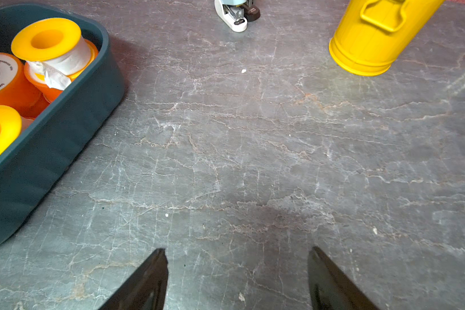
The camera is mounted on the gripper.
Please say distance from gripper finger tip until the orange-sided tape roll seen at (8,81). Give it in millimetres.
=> 268 millimetres
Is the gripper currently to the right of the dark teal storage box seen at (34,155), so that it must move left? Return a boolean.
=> true
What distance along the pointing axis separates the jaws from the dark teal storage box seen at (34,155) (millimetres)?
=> 79 millimetres
